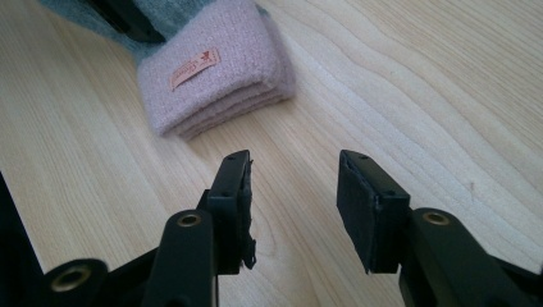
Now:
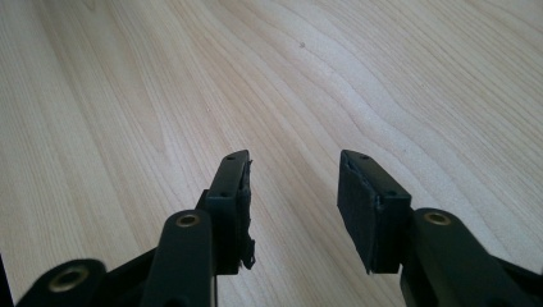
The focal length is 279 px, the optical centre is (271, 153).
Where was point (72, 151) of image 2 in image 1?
[78, 110]
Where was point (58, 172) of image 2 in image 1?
[66, 130]
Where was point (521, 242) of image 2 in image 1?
[505, 137]
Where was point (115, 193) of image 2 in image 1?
[124, 142]
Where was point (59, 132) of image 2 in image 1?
[64, 95]
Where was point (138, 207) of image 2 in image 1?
[148, 152]
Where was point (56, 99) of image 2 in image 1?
[58, 65]
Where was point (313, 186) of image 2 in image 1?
[311, 112]
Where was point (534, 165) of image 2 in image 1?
[510, 71]
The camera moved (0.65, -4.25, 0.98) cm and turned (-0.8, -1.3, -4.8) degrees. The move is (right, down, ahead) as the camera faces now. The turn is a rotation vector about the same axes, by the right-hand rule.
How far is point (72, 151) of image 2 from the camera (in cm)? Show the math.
Same point in image 1: (78, 110)
Lens distortion: small
Corrected for the turn = (78, 110) rotated by (0.8, 1.3, 4.8) degrees = (91, 91)
Disparity in y = 91 - 151 = -60 px
Pixels from centre = 91 - 153 = -62 px
Depth = (focal length * move down - pixels from centre * move ahead) / disparity = (279 * (-4.25) - (-62) * 0.98) / (-60) = (-1185.75 - (-60.76)) / (-60) = -1124.99 / (-60) = 18.7 cm
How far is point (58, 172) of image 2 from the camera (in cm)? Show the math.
Same point in image 1: (66, 130)
Lens distortion: small
Corrected for the turn = (66, 130) rotated by (0.8, 1.3, 4.8) degrees = (78, 110)
Disparity in y = 110 - 172 = -62 px
Pixels from centre = 110 - 153 = -43 px
Depth = (focal length * move down - pixels from centre * move ahead) / disparity = (279 * (-4.25) - (-43) * 0.98) / (-62) = (-1185.75 - (-42.14)) / (-62) = -1143.61 / (-62) = 18.4 cm
